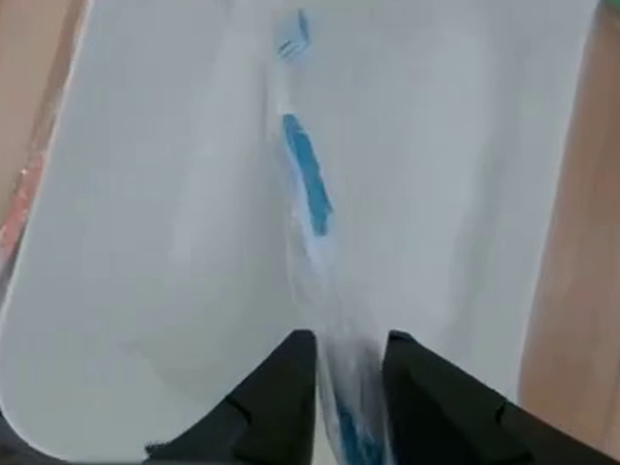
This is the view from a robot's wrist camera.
Depth check: which is nearer the camera, point (494, 194) or point (388, 383)? Answer in a sentence.
Answer:
From the camera's viewpoint, the closer of point (494, 194) and point (388, 383) is point (388, 383).
Point (539, 312) — depth? Tell me briefly.
Answer:
Measured from the camera, point (539, 312) is 7.9 in away.
point (378, 58) further from lens than point (587, 455)
Yes or no?
Answer:
Yes
Point (543, 2) is how far from the camera? Answer in a sentence.
Answer:
As far as I can tell, point (543, 2) is 8.7 in from the camera.
What's the range from the camera to point (177, 236)? Tell me briefly.
Answer:
Measured from the camera, point (177, 236) is 8.5 in away.
Give the 3D distance separating point (388, 383) and point (543, 2). Answer in a sentence.
Answer:
Taking depth into account, point (388, 383) and point (543, 2) are 7.4 in apart.
